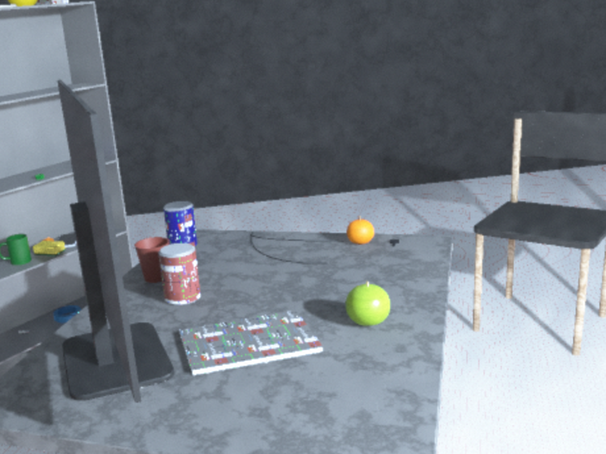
direct distance the can at 181,223–the cup at 150,257 (cm) = 21
est. distance the book at 248,342 to the surface at 167,227 (cm) = 56
the surface at 287,338 depth value (cm) = 113
camera range to the book at 248,342 (cm) = 112
lens-to-can at 181,223 distance (cm) = 158
